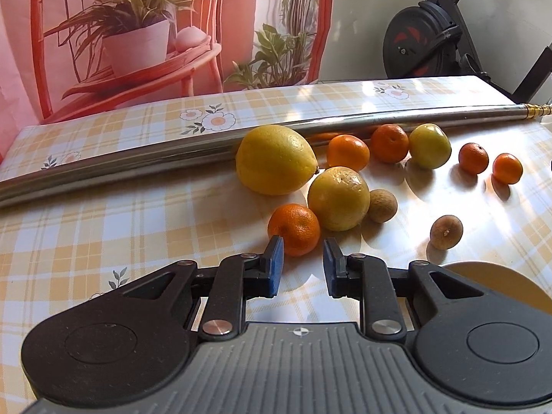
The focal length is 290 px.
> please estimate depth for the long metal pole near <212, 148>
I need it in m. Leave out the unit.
0.240
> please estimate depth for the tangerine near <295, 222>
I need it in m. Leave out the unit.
0.183
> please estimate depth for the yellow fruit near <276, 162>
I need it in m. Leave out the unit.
0.205
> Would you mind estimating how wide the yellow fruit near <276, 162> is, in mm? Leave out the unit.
58
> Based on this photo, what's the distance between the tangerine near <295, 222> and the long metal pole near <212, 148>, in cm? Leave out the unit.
10.8
